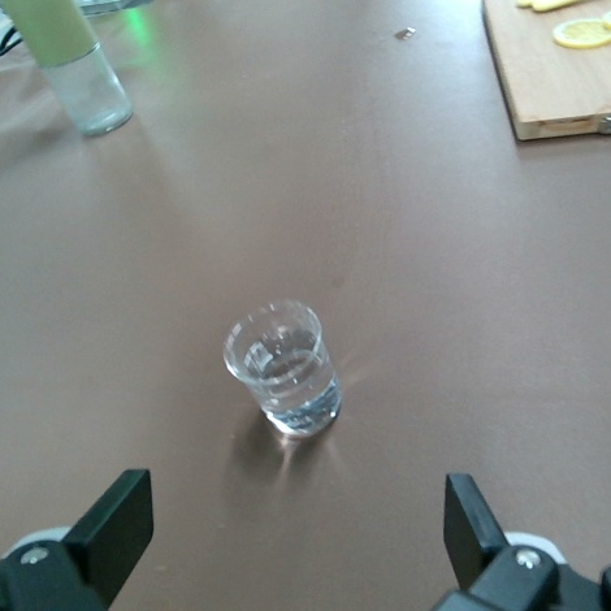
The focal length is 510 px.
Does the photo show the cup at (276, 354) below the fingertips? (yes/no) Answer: No.
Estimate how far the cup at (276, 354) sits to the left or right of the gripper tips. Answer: Left by 21 mm.
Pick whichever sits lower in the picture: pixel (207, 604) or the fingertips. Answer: Pixel (207, 604).
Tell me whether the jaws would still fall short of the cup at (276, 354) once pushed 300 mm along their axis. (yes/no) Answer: No.
